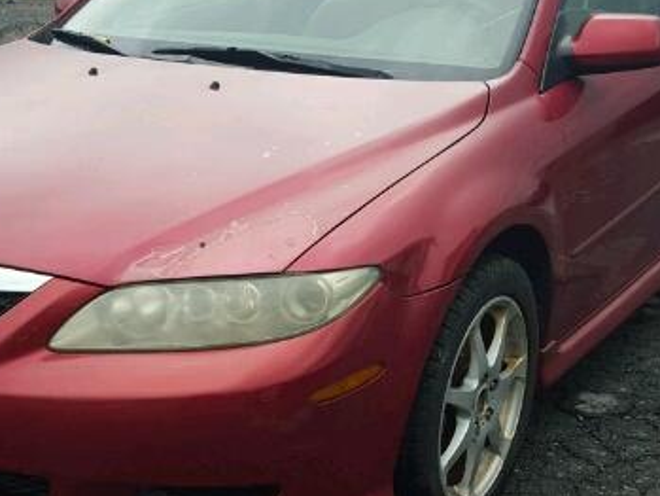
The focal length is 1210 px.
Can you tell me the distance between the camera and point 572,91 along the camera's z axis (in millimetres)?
3156

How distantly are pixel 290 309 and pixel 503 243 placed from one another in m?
0.75

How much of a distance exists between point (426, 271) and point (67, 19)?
1.81 m

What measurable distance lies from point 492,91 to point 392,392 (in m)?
0.91

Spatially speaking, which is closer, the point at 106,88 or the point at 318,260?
the point at 318,260

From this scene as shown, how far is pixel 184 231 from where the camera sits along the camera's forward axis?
7.67 feet

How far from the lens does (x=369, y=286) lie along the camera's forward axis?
2323mm

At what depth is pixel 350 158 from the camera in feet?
8.52

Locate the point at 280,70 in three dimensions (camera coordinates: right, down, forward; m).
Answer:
(-0.13, -0.45, 3.10)

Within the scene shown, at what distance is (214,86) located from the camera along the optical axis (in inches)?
118

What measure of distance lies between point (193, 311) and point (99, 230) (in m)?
0.27

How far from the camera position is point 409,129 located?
273 cm

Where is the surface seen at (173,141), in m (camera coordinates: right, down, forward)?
(-0.35, -0.24, 2.69)

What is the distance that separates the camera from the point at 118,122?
110 inches

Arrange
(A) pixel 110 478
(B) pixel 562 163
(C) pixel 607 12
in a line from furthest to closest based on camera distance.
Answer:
(C) pixel 607 12 > (B) pixel 562 163 > (A) pixel 110 478

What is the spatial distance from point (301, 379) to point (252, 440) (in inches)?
5.6

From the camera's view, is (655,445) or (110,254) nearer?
(110,254)

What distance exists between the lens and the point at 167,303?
222 centimetres

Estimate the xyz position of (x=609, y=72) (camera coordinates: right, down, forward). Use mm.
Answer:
(723, -453, 3171)

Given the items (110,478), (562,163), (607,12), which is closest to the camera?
(110,478)

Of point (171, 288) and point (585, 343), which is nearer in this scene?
point (171, 288)

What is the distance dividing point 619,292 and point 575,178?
63 centimetres

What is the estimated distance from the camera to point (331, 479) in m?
2.35
